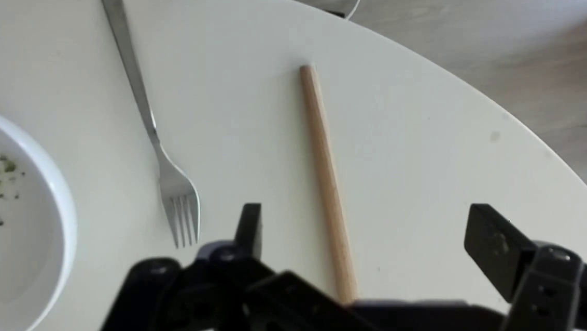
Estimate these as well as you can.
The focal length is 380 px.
Estimate how far from the lens the spot at column 516, row 236 is.

0.128 metres

Could you estimate how far the spot at column 131, row 145 is from the camera?

0.284 metres

Say the depth of the spot at column 543, row 87.

1.097 metres

